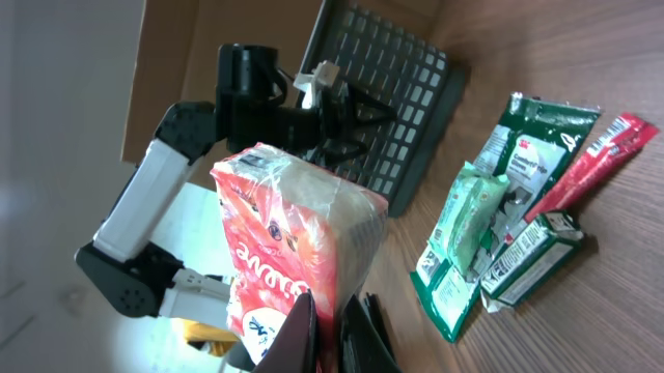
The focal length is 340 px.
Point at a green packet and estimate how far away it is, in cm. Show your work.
Location: (478, 188)
Edge pixels: (446, 257), (485, 174)
Size in the image = √((485 - 446)² + (257 - 174)²) = 92 px
Actual size ≈ 11.0 cm
Distance from the camera = focal length × actual size / size in the image = 340 × 11.0 / 92 = 40.7 cm
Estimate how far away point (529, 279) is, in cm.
30.5
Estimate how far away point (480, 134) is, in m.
0.494
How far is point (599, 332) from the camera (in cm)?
24.6
